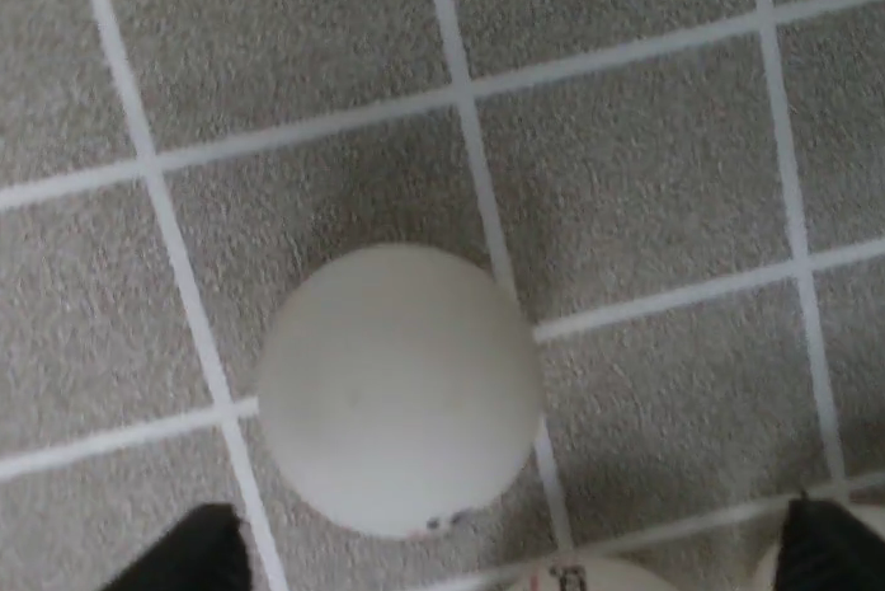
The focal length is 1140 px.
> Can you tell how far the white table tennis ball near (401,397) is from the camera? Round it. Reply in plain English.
Measured from the camera, the white table tennis ball near (401,397) is 15 centimetres away.
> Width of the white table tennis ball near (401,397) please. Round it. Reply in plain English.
The white table tennis ball near (401,397) is approximately 4 centimetres in width.
